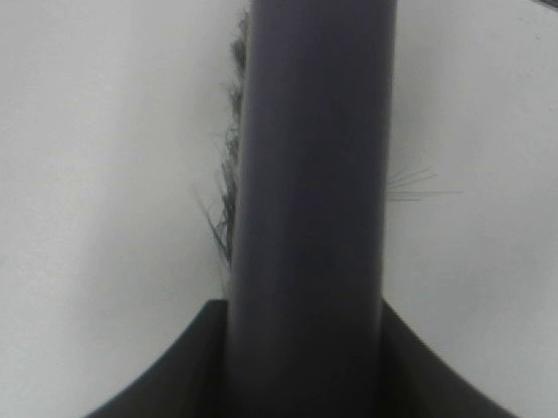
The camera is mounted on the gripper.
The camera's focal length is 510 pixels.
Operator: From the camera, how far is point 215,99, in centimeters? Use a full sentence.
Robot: The estimated depth of point 215,99 from the camera is 17.3 centimeters.
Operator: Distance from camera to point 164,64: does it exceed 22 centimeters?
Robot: nope
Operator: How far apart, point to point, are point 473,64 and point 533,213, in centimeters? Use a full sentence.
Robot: The distance separating point 473,64 and point 533,213 is roughly 6.4 centimeters.
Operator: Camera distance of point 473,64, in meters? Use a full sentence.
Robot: Looking through the camera, point 473,64 is about 0.189 meters away.
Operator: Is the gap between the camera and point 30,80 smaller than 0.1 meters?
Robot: nope
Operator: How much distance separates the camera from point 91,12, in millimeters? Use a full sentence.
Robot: The z-distance from the camera to point 91,12 is 163 millimeters.
